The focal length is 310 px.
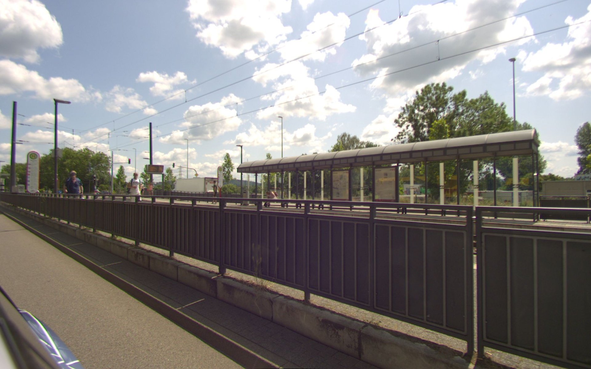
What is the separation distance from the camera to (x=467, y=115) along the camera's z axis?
46153 mm

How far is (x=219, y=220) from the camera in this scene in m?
16.0

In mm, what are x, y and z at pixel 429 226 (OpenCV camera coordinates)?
(5074, 1522, 11209)

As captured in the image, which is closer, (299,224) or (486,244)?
(486,244)

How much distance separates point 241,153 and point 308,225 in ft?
38.7

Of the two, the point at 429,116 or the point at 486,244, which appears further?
the point at 429,116

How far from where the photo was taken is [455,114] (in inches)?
1634

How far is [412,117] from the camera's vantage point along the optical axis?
1771 inches

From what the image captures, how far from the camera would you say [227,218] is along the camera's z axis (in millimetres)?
17833

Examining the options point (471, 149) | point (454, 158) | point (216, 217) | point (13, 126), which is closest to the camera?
point (471, 149)

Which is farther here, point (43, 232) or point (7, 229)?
point (7, 229)

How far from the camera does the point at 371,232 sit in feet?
38.5

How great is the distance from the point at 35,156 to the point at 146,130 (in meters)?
18.5

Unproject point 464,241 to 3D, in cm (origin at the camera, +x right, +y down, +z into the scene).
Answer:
(537, 174, 952)

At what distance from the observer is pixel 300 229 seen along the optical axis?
1211 centimetres

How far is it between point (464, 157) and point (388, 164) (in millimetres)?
3525

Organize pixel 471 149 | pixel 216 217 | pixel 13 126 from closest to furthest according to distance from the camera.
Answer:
pixel 471 149 < pixel 216 217 < pixel 13 126

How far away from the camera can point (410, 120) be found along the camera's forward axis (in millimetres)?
44616

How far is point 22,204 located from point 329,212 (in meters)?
17.3

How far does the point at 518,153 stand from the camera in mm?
12131

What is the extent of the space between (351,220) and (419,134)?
36.0 m

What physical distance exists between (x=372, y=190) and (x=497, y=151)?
20.4 ft

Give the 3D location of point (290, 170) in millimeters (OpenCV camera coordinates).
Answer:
(-38, -873, 20705)
